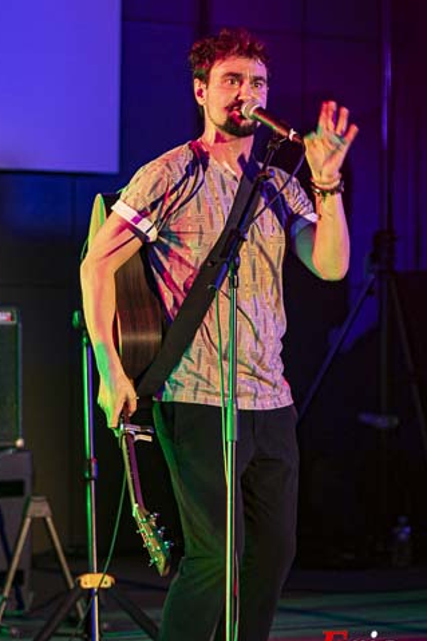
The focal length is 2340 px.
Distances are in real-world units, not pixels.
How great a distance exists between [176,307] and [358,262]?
6419 mm

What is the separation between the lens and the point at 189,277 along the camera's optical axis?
17.9 feet

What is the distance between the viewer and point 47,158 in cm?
1003

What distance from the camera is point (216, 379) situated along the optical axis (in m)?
5.36

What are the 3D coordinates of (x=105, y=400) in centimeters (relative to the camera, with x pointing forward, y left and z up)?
(539, 25, -19)

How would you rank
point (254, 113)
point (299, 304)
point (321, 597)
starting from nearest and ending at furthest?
point (254, 113)
point (321, 597)
point (299, 304)

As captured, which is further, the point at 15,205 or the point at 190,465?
the point at 15,205

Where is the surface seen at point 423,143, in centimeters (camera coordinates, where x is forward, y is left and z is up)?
(1200, -108, 91)

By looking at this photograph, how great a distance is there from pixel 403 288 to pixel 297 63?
1.29 meters

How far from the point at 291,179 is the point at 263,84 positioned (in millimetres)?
314

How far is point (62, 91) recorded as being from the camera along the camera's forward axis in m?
10.0

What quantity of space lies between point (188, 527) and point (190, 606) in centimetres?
19

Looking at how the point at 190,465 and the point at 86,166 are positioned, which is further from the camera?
the point at 86,166

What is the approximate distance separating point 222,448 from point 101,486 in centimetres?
576

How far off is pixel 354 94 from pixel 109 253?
6.51 meters

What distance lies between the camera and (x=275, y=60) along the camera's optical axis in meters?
11.5

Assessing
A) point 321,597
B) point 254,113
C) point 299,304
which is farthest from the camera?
point 299,304

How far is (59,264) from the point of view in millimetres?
10993

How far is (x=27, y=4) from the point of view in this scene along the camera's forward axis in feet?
32.7

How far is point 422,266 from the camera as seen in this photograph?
12.0 metres

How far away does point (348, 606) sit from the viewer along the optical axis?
9.04 meters

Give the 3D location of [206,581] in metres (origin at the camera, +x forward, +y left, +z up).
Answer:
(5.25, 0.02, -0.59)

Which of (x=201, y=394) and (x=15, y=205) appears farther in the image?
(x=15, y=205)
